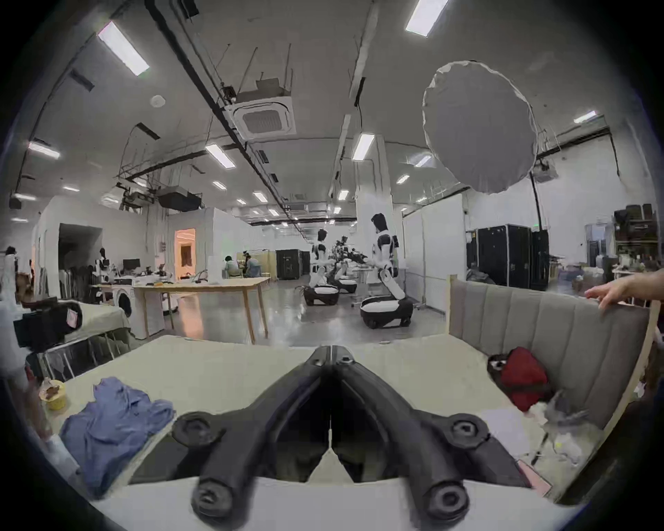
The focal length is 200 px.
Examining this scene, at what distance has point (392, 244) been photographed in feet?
8.082

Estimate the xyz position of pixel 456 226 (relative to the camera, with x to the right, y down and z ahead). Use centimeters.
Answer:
(173.6, -54.8, 234.7)

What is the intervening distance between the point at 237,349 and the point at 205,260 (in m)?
6.634

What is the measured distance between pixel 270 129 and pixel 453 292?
11.689 feet

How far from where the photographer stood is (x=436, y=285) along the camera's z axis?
2.891 meters

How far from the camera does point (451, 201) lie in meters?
2.399

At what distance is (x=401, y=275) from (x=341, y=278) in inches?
63.91

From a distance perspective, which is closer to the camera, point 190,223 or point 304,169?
point 190,223

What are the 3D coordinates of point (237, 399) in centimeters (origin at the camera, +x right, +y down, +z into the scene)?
(-35.2, 49.6, 55.9)

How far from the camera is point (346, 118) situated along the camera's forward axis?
3687 millimetres

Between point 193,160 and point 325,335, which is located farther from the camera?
point 193,160

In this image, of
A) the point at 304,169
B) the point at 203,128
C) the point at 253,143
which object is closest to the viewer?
the point at 203,128

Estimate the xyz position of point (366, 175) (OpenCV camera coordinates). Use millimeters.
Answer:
(1108, -2909, 5868)

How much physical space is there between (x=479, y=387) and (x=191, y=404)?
3.482 ft

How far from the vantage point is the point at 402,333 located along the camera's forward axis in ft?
7.387

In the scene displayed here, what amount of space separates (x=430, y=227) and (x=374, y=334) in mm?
1979

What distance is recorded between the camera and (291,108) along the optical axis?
7.588ft

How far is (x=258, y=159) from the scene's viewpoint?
6.763 m

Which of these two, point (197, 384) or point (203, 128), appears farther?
point (203, 128)

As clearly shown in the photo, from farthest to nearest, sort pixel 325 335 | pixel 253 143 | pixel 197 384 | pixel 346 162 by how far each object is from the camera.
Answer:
pixel 346 162
pixel 253 143
pixel 325 335
pixel 197 384

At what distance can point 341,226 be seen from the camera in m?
8.510

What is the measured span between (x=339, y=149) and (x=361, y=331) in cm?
503.0

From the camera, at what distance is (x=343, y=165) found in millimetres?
6903
